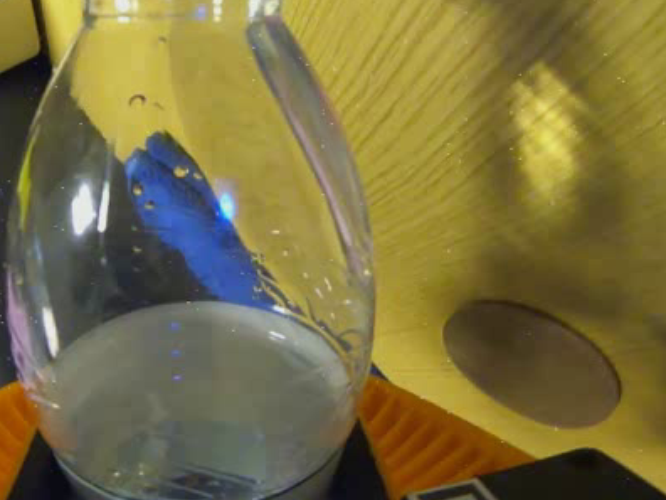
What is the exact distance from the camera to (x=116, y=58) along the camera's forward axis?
0.061m

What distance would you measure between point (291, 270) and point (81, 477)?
62 millimetres

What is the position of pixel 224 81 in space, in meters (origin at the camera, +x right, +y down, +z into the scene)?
(-0.014, -0.025, 0.065)

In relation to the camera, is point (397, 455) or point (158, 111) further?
point (397, 455)

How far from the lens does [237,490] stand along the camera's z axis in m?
0.088

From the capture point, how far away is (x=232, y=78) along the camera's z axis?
6.6cm

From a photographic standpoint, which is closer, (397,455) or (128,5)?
(128,5)

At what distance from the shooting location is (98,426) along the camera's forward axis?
3.20 inches

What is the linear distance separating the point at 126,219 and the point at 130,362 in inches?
1.04

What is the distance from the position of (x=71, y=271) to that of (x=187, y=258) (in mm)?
17

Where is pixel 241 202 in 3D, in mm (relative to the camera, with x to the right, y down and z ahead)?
(-12, -7, 69)

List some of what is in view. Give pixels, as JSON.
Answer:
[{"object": "tilted water bottle", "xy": [190, 212]}, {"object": "round coaster", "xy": [532, 362]}]

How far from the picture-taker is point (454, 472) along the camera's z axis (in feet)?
0.312

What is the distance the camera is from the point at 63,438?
0.279ft

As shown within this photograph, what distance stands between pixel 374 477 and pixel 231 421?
0.114 ft

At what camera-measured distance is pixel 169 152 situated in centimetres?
6.4

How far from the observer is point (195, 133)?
65mm
